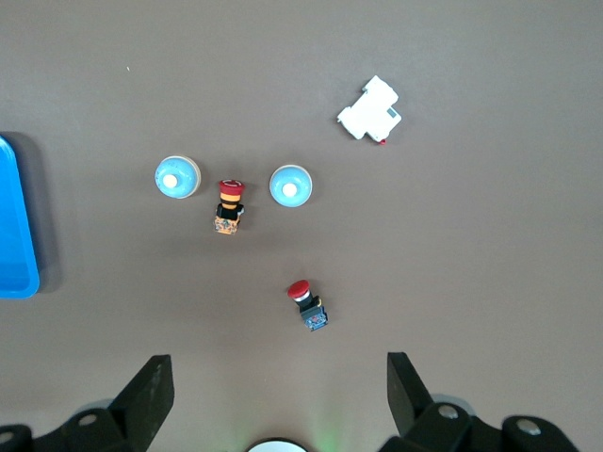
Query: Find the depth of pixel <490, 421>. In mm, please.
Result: 670mm
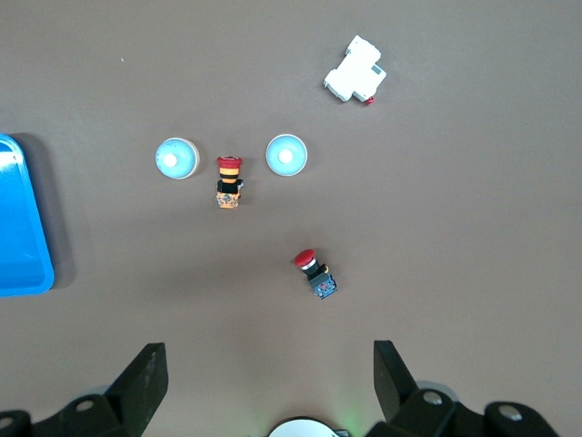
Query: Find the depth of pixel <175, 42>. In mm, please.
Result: 518mm
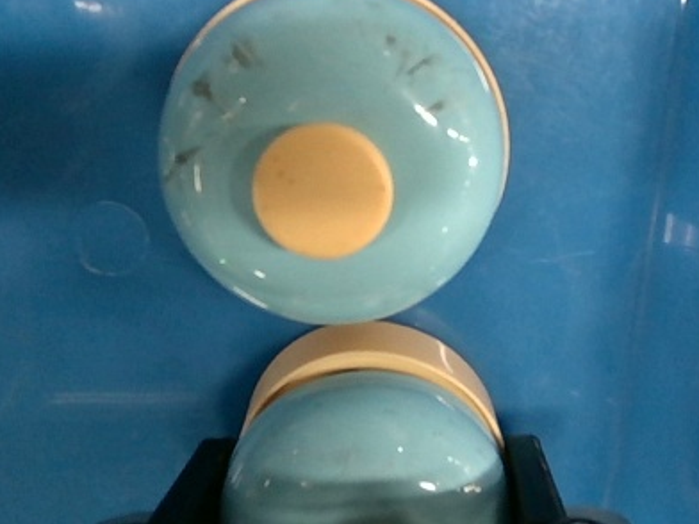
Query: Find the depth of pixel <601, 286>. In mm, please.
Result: 146mm
